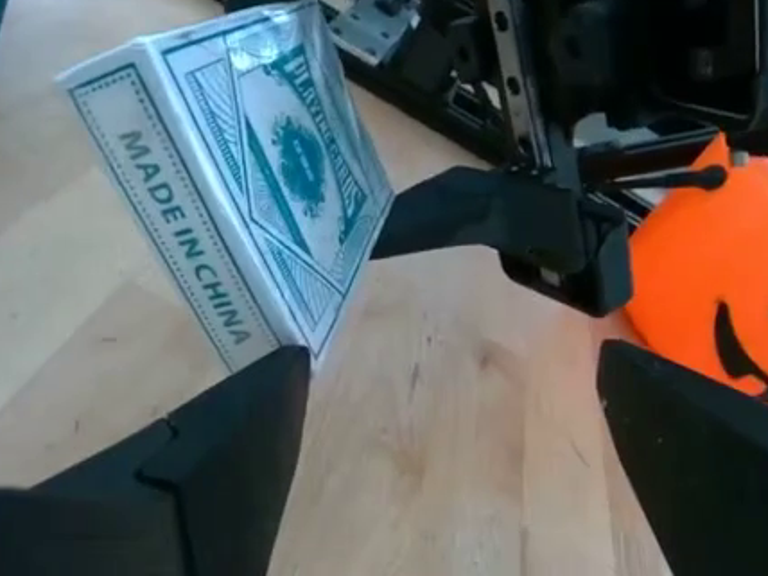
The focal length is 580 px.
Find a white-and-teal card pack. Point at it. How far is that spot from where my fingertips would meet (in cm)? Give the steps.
Where the fingertips would meet: at (447, 360), depth ≈ 11.0 cm
White-and-teal card pack: at (216, 103), depth ≈ 10.3 cm
Forward = object depth - fingertip depth = 10.3 - 11.0 = -0.7 cm
Right of the fingertips ≈ -4.2 cm
Down from the fingertips ≈ -4.7 cm
Total distance = √(forward² + right² + down²) = √((-0.7)² + (-4.2)² + (-4.7)²) = 6.3 cm
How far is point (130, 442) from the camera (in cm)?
6.8
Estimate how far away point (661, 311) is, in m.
0.369
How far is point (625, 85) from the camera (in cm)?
16.6
